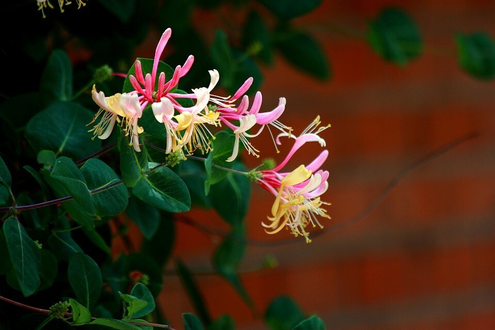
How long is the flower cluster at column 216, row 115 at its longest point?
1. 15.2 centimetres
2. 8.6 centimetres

1.

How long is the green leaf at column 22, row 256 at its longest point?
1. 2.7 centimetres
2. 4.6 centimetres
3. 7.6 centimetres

2.

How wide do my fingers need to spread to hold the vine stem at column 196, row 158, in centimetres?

0.2 centimetres

